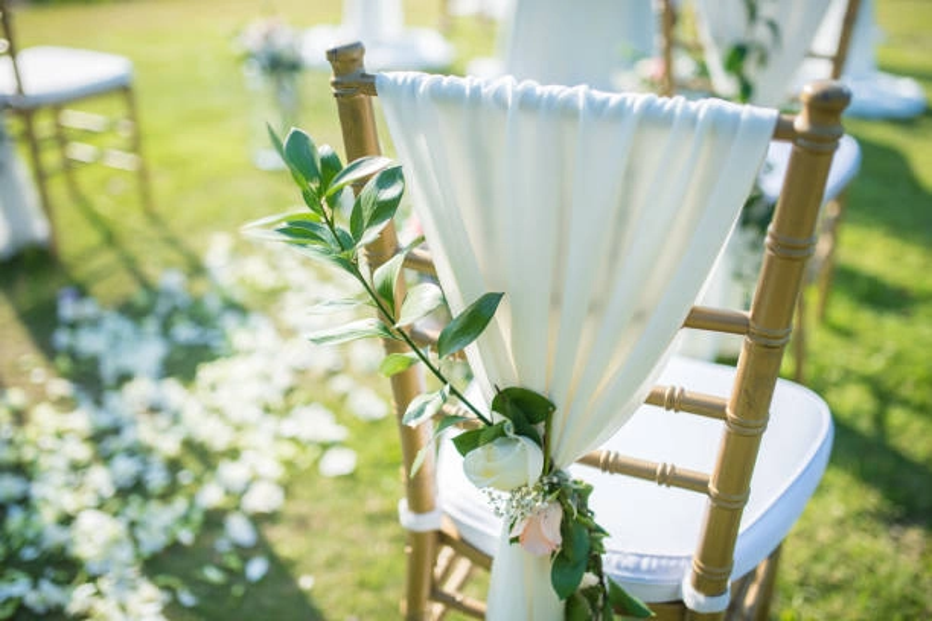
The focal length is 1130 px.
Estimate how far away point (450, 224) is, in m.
0.988
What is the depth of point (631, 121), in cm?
88.2
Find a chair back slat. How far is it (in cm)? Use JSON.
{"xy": [769, 331], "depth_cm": 91.5}
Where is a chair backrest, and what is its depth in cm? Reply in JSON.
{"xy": [750, 323], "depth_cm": 92.6}
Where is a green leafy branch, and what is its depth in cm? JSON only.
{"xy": [450, 343], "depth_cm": 96.4}
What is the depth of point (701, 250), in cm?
90.4
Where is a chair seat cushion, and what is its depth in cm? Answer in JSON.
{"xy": [675, 510], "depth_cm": 120.0}
